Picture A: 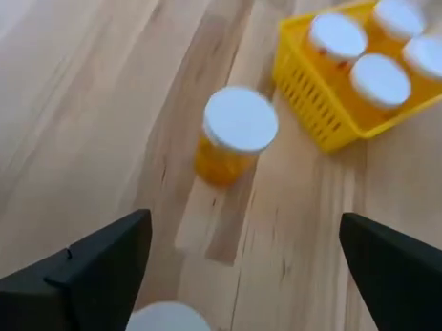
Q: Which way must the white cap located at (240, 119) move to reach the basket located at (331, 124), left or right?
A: right
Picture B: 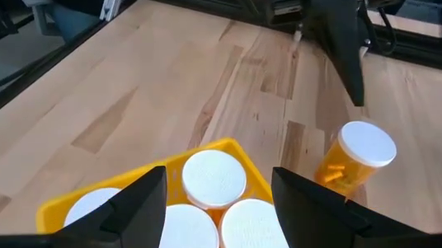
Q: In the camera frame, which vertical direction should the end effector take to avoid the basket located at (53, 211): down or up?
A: up
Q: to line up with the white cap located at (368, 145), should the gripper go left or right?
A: right
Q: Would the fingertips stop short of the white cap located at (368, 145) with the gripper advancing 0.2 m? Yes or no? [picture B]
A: no
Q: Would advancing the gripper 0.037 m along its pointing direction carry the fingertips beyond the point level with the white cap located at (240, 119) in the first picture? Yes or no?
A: no
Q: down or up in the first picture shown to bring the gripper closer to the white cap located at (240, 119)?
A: up
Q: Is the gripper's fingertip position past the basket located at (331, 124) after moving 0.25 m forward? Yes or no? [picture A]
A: yes
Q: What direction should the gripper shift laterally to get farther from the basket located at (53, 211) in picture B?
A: right
